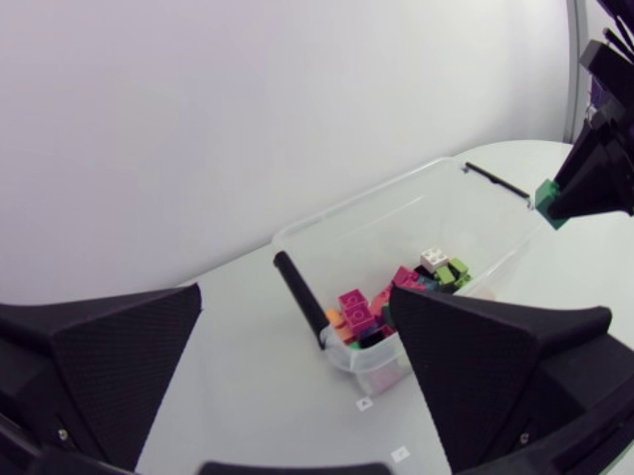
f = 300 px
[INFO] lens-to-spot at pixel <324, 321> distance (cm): 23.2
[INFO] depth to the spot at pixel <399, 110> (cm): 60.6
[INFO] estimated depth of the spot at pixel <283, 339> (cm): 42.9
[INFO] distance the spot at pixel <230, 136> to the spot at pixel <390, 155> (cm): 36.5
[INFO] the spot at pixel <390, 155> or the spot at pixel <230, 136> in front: spot at pixel <230, 136>
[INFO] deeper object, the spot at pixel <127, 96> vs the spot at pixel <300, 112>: spot at pixel <300, 112>
